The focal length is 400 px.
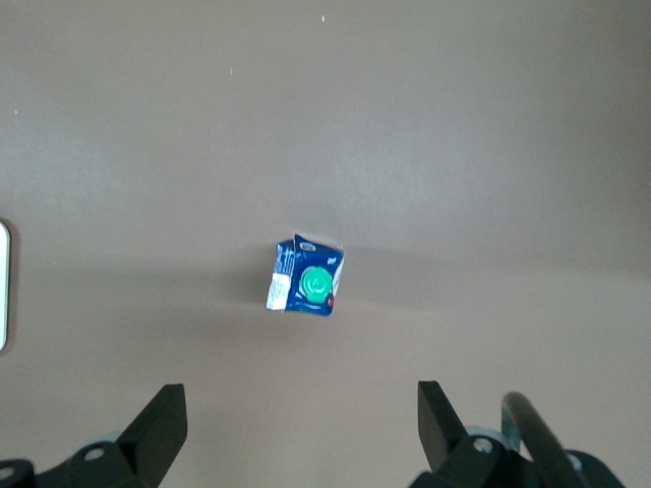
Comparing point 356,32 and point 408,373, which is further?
point 408,373

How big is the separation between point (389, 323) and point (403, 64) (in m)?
0.395

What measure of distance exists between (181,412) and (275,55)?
22.00 inches

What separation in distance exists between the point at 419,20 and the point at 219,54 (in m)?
0.303

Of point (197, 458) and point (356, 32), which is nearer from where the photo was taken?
point (356, 32)

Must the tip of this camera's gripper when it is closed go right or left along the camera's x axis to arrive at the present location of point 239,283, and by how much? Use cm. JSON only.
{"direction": "left", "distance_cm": 12.6}

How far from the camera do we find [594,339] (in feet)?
2.036

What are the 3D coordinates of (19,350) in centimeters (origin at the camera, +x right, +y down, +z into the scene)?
(-48.2, 16.4, 61.0)

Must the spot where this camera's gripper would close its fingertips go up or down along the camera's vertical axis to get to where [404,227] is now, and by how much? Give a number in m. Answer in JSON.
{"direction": "up", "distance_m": 0.088}

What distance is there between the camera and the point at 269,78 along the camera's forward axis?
58.6 cm

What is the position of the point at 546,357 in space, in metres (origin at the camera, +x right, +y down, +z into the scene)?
(0.348, 0.178, 0.622)

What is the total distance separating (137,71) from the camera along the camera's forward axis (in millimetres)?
583

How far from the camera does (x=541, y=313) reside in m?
0.617

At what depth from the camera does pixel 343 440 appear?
62.8 centimetres

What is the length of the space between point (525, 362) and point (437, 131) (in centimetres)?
38.9

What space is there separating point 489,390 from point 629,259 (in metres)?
0.300

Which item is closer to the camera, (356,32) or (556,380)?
(356,32)

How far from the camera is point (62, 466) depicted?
0.101 m

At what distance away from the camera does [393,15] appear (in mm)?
581

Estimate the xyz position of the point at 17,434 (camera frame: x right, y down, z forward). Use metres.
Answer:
(-0.492, 0.300, 0.620)

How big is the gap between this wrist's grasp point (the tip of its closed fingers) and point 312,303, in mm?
317

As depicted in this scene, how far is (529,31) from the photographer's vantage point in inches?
22.99

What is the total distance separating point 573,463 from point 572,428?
0.678 meters

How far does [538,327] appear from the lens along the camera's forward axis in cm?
61.8

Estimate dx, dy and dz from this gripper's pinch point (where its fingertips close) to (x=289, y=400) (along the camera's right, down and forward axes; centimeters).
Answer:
(-5.1, 18.5, 45.9)
